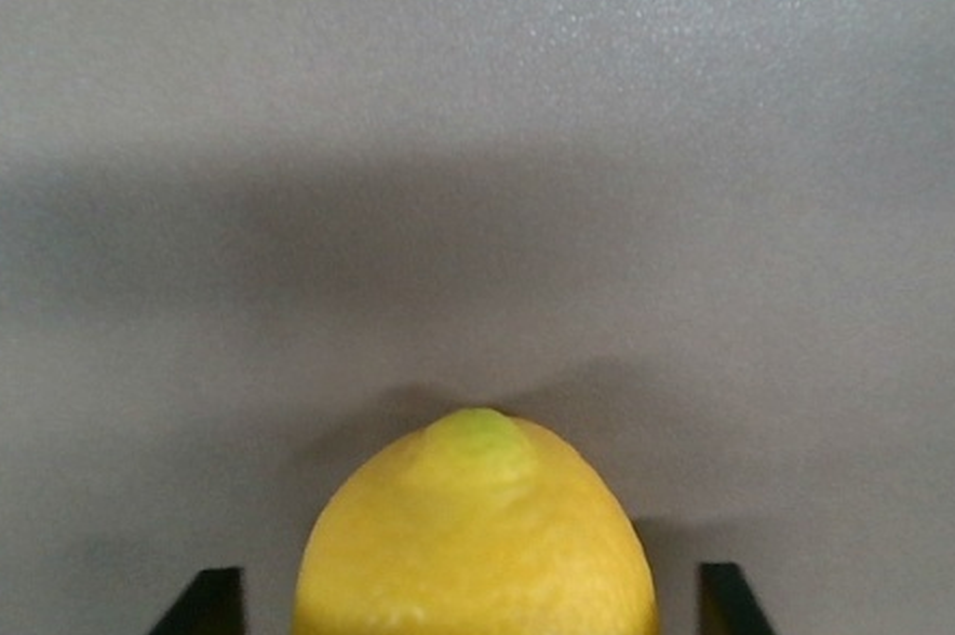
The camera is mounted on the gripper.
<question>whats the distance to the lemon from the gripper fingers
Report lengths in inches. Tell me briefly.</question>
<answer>1.9 inches from the fingertips.</answer>
